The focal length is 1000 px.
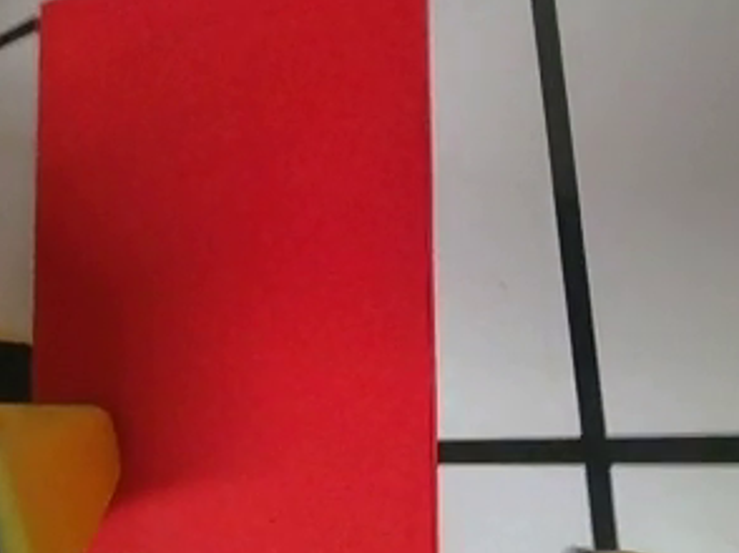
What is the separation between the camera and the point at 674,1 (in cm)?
13.4

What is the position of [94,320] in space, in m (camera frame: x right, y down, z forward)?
(-0.060, 0.009, 0.214)

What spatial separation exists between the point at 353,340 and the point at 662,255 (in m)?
0.056

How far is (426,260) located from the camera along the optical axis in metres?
0.160

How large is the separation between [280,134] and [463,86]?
1.57 inches

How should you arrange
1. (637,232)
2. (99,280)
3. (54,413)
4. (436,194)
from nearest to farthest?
1. (637,232)
2. (436,194)
3. (54,413)
4. (99,280)

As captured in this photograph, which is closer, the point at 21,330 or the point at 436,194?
the point at 436,194

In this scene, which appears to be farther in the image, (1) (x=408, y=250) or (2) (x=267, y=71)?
(2) (x=267, y=71)

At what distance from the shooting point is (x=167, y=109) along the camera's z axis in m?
0.199

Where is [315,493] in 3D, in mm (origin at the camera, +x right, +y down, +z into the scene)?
(-9, 38, 174)

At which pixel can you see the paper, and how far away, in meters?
(252, 285), 0.184 meters

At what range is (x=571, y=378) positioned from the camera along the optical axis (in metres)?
0.144

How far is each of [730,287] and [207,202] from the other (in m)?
0.101

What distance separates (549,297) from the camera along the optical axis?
0.146 m

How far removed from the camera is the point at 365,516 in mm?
167

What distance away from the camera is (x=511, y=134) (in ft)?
0.492

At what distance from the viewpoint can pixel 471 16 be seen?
154 mm
